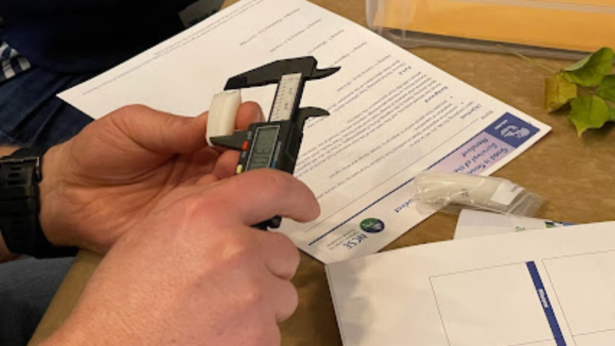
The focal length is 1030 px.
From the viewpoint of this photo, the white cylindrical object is 0.719m away.
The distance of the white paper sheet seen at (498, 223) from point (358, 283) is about 0.115m.
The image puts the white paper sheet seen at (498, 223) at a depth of 0.749m.
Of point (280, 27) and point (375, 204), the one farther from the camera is point (280, 27).
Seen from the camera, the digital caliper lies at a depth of 0.689m.
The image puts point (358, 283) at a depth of 0.719m.
